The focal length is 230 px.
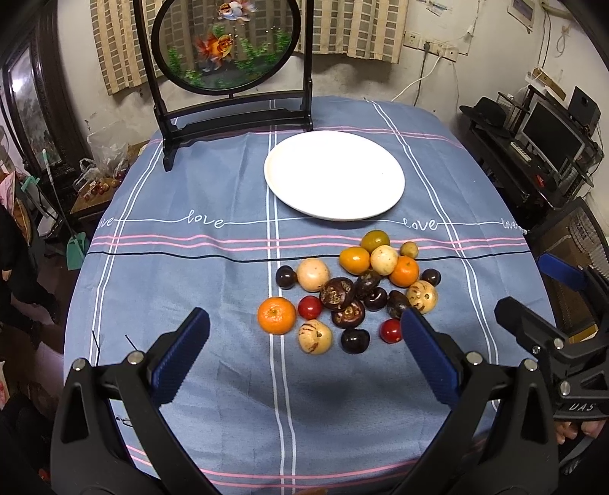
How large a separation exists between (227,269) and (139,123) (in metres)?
1.285

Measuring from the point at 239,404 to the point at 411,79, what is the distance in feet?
4.647

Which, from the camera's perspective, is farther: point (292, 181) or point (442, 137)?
point (442, 137)

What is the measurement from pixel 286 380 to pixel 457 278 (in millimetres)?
293

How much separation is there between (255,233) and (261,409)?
0.830 feet

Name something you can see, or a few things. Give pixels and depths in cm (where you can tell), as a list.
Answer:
- empty white plate (335, 175): 43.2 cm
- monitor (548, 133)
- blue checked tablecloth (190, 267): 31.7 cm
- round goldfish panel (228, 46)

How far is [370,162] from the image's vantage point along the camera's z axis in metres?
0.451

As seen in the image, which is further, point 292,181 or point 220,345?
point 292,181

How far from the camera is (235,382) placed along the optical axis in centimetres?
23.3

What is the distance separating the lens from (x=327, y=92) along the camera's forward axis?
1026 mm

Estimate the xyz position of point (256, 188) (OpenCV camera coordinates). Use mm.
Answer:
(-87, -95, 410)

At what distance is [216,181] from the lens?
420mm

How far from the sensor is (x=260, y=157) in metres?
0.465

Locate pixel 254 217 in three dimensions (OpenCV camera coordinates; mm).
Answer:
(-81, -39, 377)

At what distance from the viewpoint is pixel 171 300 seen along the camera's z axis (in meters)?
0.287

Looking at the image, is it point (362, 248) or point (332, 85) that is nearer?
point (362, 248)

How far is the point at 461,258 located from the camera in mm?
330

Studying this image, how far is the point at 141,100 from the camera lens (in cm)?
86.2
